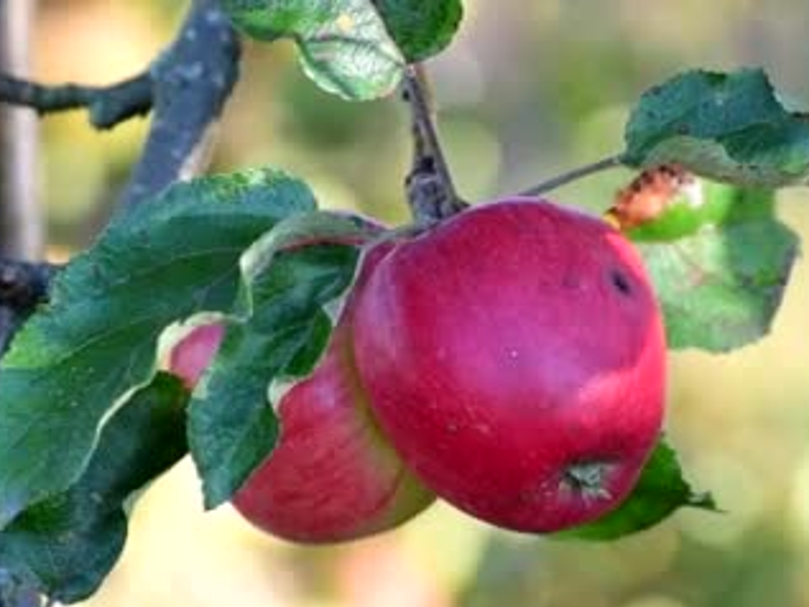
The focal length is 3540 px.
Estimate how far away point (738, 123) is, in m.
0.699
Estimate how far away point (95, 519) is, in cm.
72.0
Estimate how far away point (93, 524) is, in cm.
72.0
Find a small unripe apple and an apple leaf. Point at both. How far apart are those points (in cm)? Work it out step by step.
Small unripe apple: at (516, 363), depth ≈ 71.3 cm
Apple leaf: at (118, 325), depth ≈ 70.2 cm
Difference across the image ≈ 8.0 cm
Depth difference = 71.3 - 70.2 = 1.1 cm
Total distance = sqrt(difference across the image^2 + depth difference^2) = sqrt(8.0^2 + 1.1^2) = 8.1 cm
